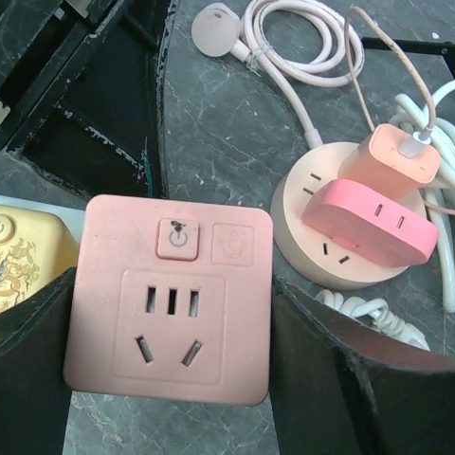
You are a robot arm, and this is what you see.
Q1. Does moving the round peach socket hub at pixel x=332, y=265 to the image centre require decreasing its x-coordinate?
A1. yes

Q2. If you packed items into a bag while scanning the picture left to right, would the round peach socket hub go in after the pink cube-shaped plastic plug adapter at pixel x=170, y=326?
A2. yes

